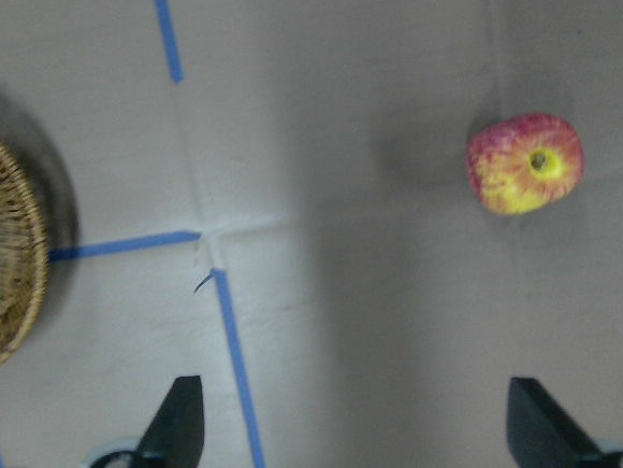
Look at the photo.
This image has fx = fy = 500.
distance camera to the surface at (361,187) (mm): 383
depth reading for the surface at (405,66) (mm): 363
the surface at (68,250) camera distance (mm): 403
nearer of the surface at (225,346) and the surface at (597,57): surface at (597,57)
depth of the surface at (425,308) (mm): 400
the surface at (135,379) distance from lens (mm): 425
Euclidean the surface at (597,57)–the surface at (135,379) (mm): 437
